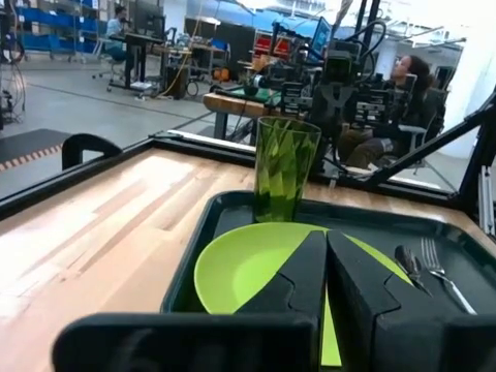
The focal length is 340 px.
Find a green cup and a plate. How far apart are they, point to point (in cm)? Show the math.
Green cup: at (287, 137), depth ≈ 43.5 cm
Plate: at (241, 259), depth ≈ 38.2 cm
Gap in the image plane ≈ 15.6 cm
Depth gap = 43.5 - 38.2 = 5.3 cm
Straight-line distance = √(gap in the image plane² + depth gap²) = √(15.6² + 5.3²) = 16.5 cm
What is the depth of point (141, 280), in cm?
34.9
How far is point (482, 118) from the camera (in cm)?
69.1
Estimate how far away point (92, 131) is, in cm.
323.9
